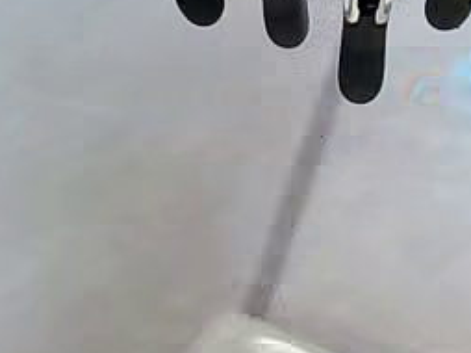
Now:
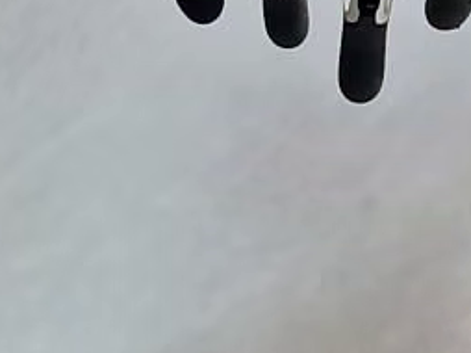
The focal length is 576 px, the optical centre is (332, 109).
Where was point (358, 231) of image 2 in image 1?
[65, 186]
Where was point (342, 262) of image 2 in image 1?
[49, 221]
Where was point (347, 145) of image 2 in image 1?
[45, 97]
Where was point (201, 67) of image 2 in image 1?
out of view
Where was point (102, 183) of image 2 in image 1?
out of view
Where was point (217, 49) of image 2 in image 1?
out of view
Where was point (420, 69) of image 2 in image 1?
[119, 11]
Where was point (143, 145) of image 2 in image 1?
out of view
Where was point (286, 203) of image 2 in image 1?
out of view
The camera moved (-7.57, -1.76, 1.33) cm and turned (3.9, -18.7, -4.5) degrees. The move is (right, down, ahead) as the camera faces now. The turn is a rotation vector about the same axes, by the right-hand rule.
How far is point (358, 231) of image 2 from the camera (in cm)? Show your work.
Same point in image 1: (65, 186)
Lens distortion: small
With the camera's turn undone = (65, 186) rotated by (-3.9, 18.7, 4.5) degrees = (262, 205)
Parallax in x = 262 − 358 = -96 px
Pixels from centre = 262 − 332 = -70 px
Depth = (focal length × move right − pixels from centre × move ahead) / parallax = (576 × (-7.57) − (-70) × 1.33) / (-96) = (-4360.32 − (-93.1)) / (-96) = -4267.22 / (-96) = 44.5 cm
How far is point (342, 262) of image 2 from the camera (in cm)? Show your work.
Same point in image 1: (49, 221)
Lens distortion: small
With the camera's turn undone = (49, 221) rotated by (-3.9, 18.7, 4.5) degrees = (246, 236)
Parallax in x = 246 − 342 = -96 px
Pixels from centre = 246 − 332 = -86 px
Depth = (focal length × move right − pixels from centre × move ahead) / parallax = (576 × (-7.57) − (-86) × 1.33) / (-96) = (-4360.32 − (-114.38)) / (-96) = -4245.94 / (-96) = 44.2 cm
